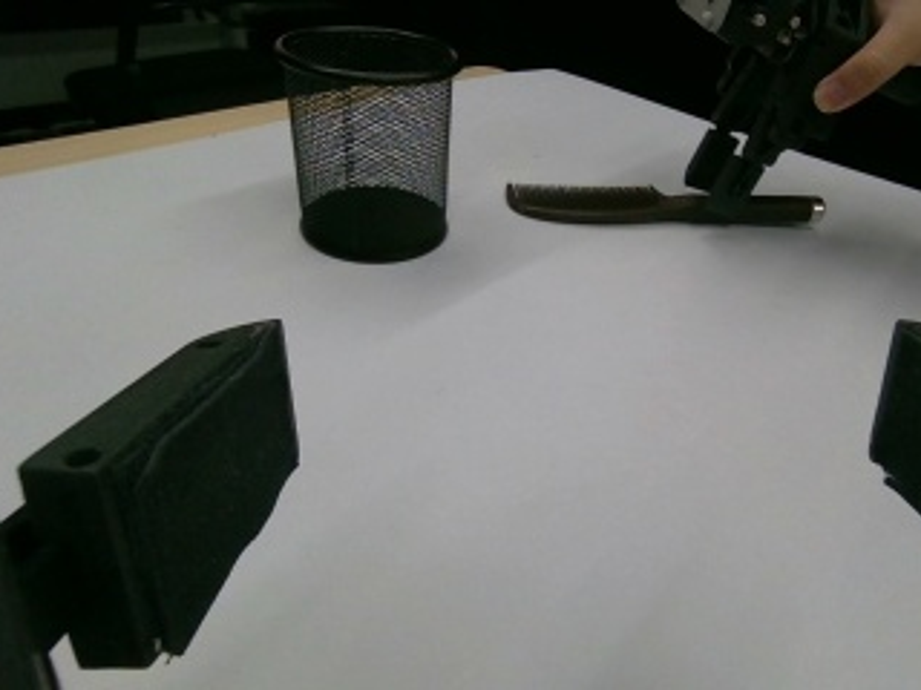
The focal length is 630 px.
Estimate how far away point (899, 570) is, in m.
0.222
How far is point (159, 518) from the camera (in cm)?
6.2
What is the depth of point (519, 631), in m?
0.188
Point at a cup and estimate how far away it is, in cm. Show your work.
Position in the image: (384, 222)
Edges: (295, 145), (447, 145)
Span in pixels = 447 - 295 = 152 px
Real span: about 7.5 cm
Depth = focal length * real span / span in pixels = 630 * 7.5 / 152 = 31.1 cm
